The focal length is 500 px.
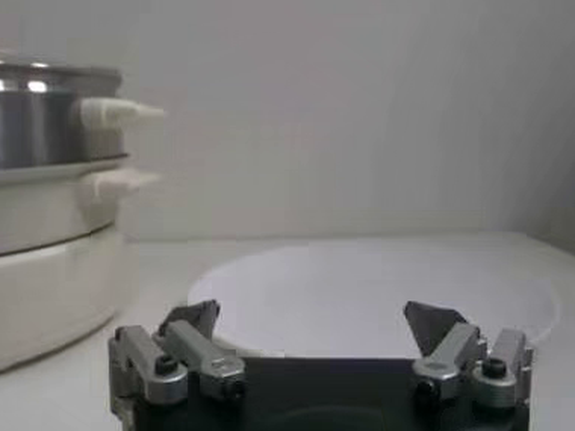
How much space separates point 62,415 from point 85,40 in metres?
0.560

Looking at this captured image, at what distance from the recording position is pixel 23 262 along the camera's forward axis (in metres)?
0.356

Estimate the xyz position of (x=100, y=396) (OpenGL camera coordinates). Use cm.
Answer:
(-12.5, -12.1, -33.6)

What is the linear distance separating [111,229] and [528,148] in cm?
63.6

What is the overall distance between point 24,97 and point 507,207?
0.701m

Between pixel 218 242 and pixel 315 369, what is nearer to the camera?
pixel 315 369

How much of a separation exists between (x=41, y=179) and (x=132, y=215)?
407mm

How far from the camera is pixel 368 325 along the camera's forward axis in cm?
43.7

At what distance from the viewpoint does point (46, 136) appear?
35.5 cm

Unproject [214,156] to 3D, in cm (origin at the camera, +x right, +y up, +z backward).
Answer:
(-11.0, 8.9, -74.5)

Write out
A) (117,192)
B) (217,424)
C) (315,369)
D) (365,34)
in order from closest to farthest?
(217,424) < (315,369) < (117,192) < (365,34)

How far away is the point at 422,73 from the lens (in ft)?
2.405

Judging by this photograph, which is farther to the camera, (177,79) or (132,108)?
(177,79)

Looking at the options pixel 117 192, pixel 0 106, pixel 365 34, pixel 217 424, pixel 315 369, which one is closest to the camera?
pixel 217 424

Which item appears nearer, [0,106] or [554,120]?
[0,106]

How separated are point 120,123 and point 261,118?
0.362m

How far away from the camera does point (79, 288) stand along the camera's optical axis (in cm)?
39.8

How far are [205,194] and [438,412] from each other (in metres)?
0.645

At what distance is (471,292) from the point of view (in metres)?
0.486

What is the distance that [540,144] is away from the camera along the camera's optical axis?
76.8cm

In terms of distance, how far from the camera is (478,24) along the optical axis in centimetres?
72.1

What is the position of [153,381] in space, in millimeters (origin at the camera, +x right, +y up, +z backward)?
(-38, -47, -143)

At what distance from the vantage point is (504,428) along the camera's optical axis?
134 mm
